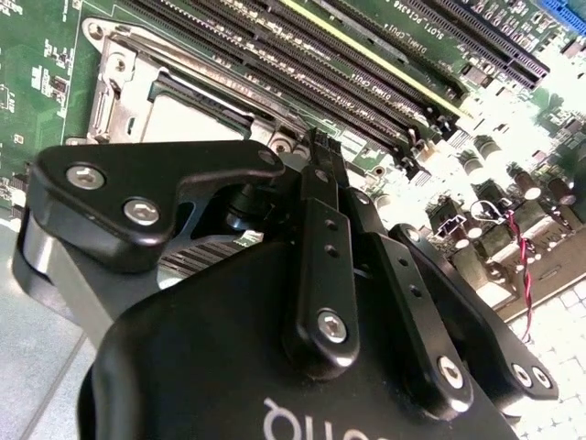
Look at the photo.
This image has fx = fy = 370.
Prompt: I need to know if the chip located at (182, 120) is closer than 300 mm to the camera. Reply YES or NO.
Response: YES

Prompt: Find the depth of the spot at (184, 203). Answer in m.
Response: About 0.095 m from the camera.

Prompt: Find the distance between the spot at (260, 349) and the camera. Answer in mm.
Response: The camera is 66 mm from the spot at (260, 349).

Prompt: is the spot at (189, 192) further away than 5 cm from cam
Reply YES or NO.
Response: YES

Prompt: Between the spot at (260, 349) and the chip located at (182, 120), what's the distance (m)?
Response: Close to 0.112 m.

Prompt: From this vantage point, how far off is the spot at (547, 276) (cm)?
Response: Maybe 16.2 cm.

